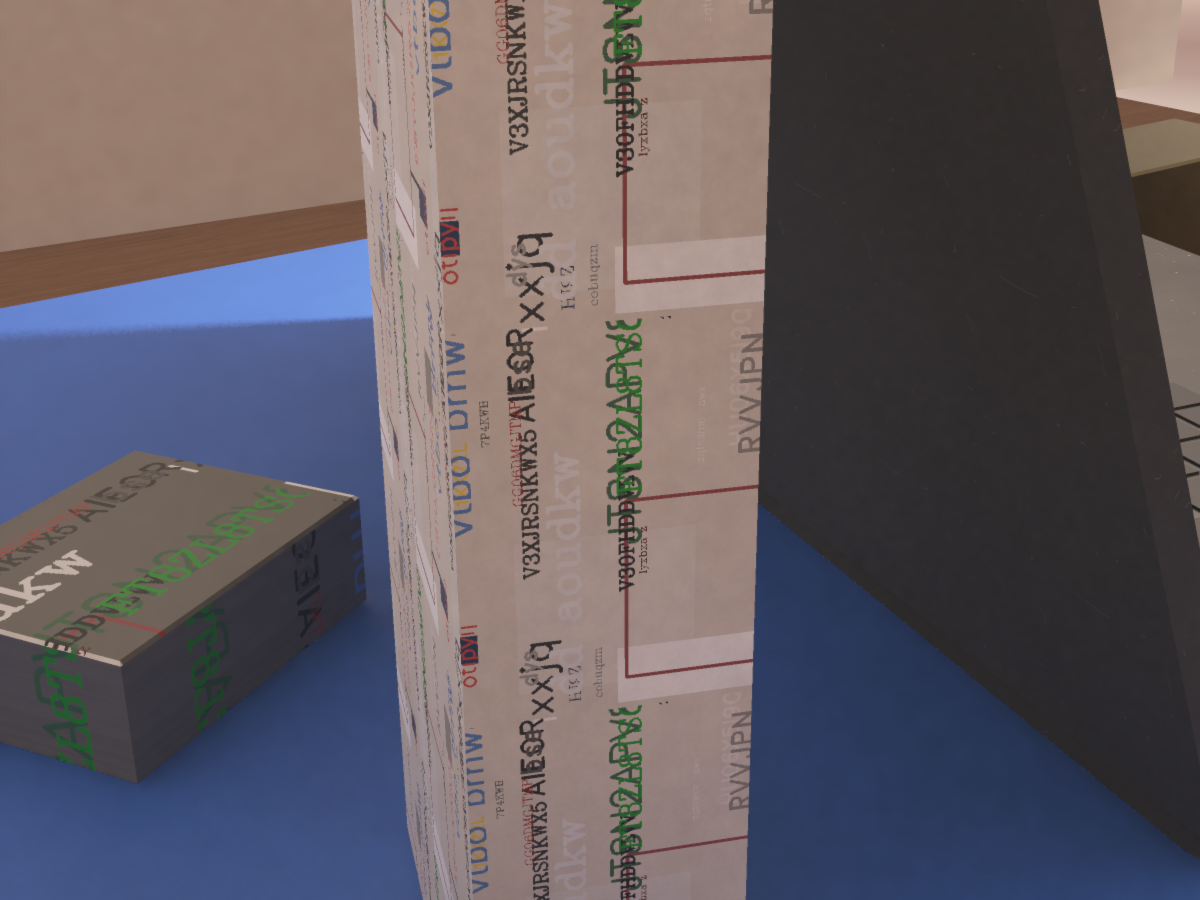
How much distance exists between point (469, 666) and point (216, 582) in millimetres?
165

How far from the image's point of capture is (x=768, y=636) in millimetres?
391

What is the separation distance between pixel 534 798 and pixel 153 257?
3804 mm

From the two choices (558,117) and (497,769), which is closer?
(558,117)

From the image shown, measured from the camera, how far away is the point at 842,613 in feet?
1.314

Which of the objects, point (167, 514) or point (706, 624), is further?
point (167, 514)

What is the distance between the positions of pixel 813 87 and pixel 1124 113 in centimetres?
518.9

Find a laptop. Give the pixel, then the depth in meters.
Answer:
(990, 368), 0.290 meters

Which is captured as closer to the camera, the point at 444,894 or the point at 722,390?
the point at 722,390

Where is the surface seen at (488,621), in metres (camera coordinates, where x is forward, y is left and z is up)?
(0.203, 0.014, -0.021)

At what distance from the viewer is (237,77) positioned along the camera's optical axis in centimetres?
403.1

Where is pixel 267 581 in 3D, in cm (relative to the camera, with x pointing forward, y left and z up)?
(36.8, 7.3, -2.9)

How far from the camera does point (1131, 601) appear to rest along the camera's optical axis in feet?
0.935

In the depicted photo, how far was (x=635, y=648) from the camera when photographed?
0.688ft

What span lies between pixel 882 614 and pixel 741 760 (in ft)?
0.611

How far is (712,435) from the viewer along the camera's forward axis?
0.201 metres

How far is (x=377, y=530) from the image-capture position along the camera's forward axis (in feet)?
1.458

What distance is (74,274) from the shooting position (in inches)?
146.99
